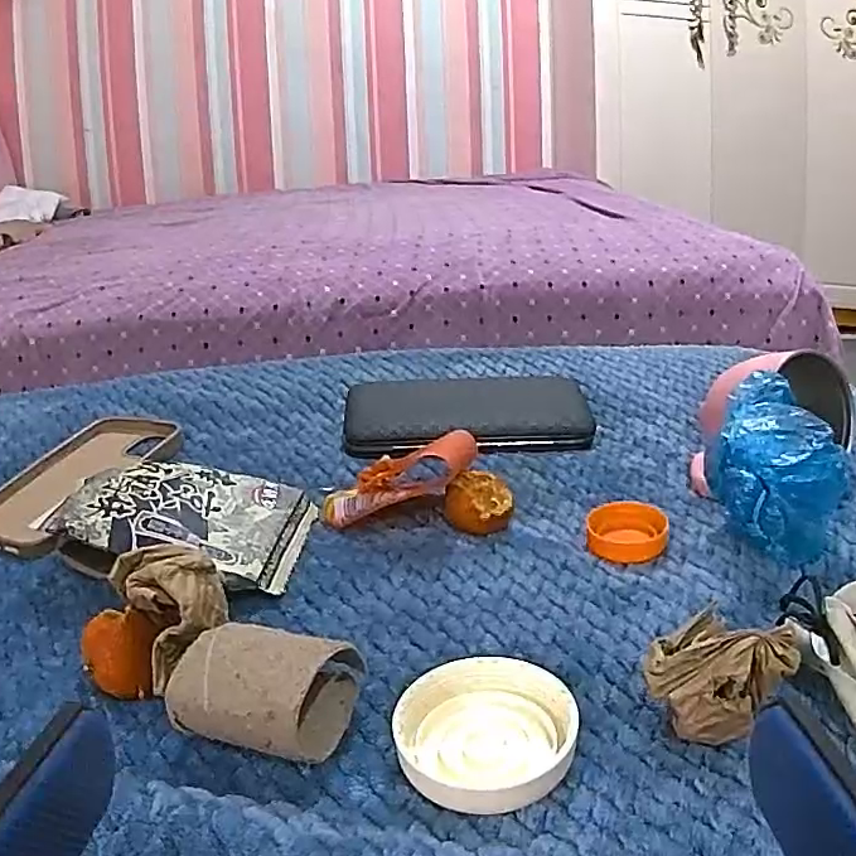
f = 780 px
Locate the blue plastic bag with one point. [782, 473]
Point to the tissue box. tissue box not visible
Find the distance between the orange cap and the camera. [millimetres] 379 mm
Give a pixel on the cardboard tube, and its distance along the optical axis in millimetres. [261, 694], 240 mm
